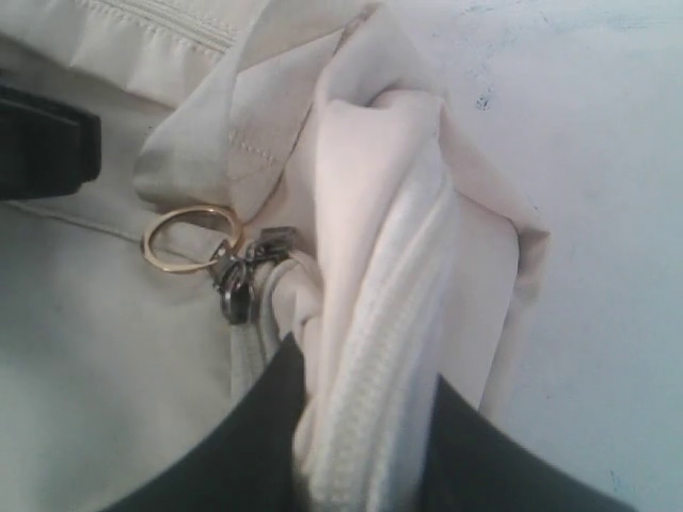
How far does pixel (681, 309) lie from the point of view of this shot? Roughly 25.8 cm.
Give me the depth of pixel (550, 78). Roughly 29.1 cm.
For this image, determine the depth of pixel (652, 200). Close to 27.0 cm.
